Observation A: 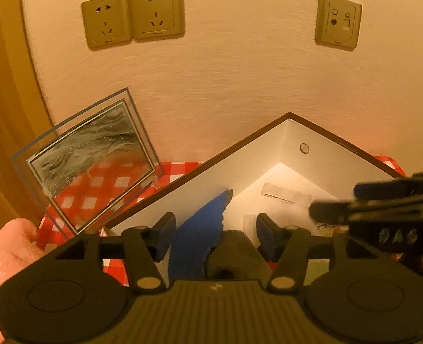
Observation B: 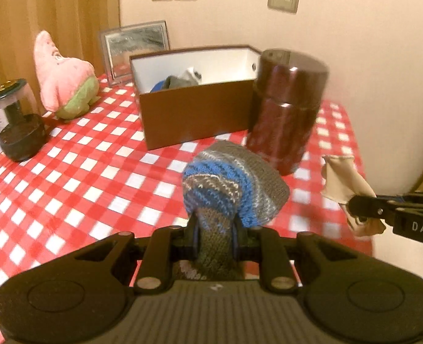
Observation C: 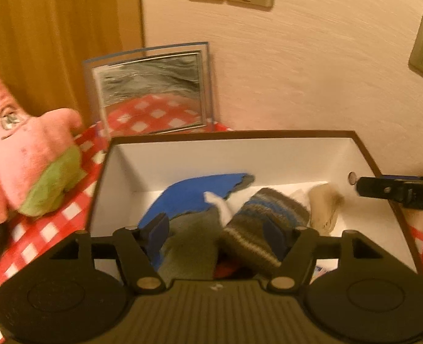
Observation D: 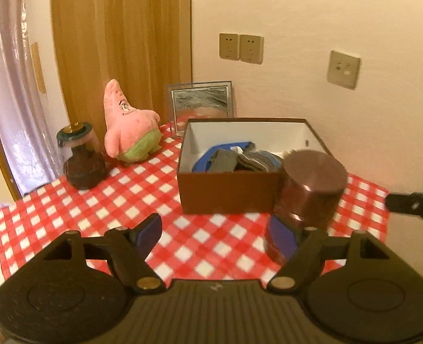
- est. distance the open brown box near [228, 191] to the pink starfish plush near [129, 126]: 328 mm.
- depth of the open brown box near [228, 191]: 455 mm.
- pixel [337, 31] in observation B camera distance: 485 mm.
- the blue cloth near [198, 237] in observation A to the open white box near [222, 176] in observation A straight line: 93 mm.
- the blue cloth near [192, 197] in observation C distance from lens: 304 mm.
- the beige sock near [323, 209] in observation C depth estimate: 311 mm.
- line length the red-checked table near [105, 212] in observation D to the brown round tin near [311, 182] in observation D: 449 mm.
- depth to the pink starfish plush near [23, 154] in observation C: 240 mm.
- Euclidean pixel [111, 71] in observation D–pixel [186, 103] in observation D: 267 mm.
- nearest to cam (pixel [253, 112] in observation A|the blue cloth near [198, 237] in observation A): The blue cloth near [198, 237] in observation A.
